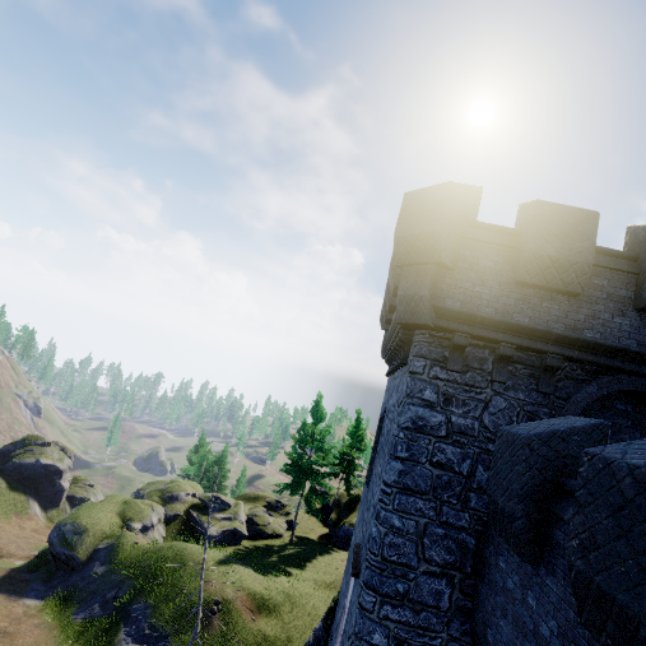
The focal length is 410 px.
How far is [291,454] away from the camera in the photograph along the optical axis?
36.8 m

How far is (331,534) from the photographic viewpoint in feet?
124

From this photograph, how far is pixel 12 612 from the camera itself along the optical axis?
69.0ft

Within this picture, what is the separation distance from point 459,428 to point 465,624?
12.5 feet

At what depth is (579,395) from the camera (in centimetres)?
851

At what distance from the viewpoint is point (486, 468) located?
8.55 meters

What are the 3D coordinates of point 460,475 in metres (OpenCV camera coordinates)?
(2.96, 3.26, 8.58)

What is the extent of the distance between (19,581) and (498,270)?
29998mm

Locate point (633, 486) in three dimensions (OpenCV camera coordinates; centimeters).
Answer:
(280, 146, 351)

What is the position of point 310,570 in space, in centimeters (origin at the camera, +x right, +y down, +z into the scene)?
(-77, 1716, 2872)

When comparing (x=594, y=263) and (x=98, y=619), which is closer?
(x=594, y=263)

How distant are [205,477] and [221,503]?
2827 cm

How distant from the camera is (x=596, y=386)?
8.50 meters

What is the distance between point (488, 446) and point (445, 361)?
2020mm

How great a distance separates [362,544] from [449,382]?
520cm

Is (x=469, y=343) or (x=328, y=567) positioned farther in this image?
(x=328, y=567)

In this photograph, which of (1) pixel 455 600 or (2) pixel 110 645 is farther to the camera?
(2) pixel 110 645

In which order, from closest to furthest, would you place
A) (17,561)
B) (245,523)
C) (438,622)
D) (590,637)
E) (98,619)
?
(590,637) < (438,622) < (98,619) < (17,561) < (245,523)

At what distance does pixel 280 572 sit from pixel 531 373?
23.0 meters

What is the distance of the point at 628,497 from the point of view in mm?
3546

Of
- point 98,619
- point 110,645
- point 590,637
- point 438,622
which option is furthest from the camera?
point 98,619

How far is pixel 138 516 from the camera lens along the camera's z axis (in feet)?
96.6

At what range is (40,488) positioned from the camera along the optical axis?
39223 mm
